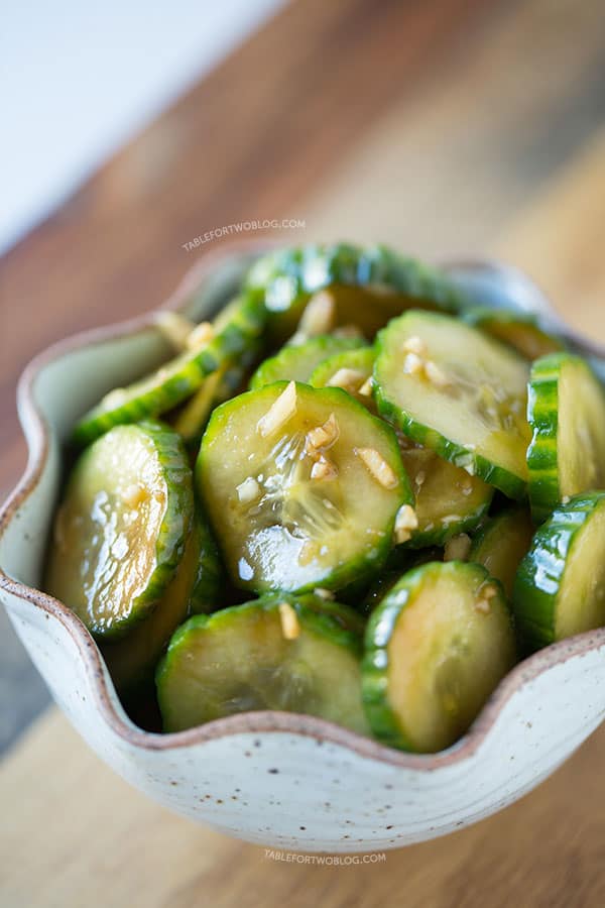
The z-distance from the camera to the cucumber slice @ (349, 286) is 10.4in.
In real life, the cucumber slice @ (349, 286) is about 1.5in long.
